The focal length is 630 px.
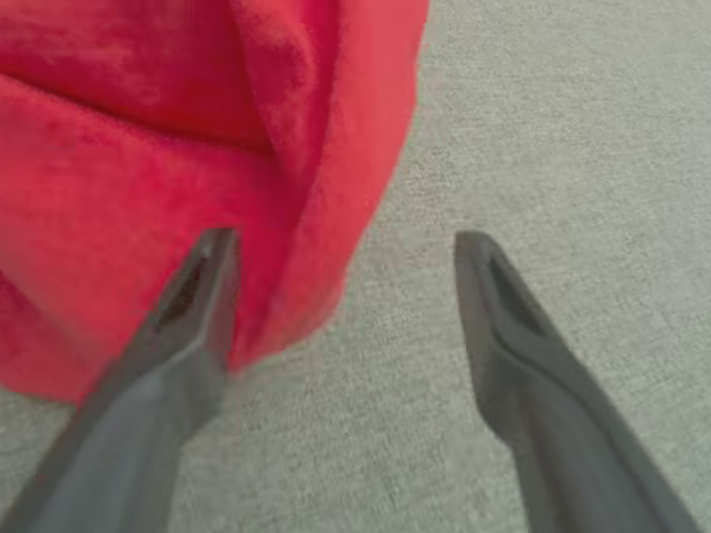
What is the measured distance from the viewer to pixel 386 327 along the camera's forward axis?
0.539 ft

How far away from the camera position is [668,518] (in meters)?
0.066

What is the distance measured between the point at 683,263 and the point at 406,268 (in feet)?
0.397

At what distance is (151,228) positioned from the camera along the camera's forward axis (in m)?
0.108

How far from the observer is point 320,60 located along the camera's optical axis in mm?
98

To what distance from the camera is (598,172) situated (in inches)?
9.52

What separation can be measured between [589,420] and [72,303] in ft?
0.263

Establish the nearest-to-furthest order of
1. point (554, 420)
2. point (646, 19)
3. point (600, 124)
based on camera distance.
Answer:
point (554, 420) → point (600, 124) → point (646, 19)

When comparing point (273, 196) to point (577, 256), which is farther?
point (577, 256)

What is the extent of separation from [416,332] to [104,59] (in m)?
0.102

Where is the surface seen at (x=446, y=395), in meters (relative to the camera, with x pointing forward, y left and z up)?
(0.162, -0.022, -0.032)

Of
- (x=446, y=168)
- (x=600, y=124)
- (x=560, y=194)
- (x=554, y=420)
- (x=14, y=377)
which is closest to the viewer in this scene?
(x=554, y=420)

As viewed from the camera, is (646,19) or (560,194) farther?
(646,19)

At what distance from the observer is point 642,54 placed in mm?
315

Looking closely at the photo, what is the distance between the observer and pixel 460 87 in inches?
9.11

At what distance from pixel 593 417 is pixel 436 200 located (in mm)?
124

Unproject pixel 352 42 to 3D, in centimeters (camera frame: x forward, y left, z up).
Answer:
(9.6, 0.0, 3.5)

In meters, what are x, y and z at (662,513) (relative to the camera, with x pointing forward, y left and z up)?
(0.067, -0.030, -0.024)

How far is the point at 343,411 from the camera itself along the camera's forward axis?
5.85 inches

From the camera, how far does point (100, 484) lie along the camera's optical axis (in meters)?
0.067

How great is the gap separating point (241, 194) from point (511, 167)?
0.133m

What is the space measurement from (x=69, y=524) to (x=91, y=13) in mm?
80

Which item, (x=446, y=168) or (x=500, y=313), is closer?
(x=500, y=313)
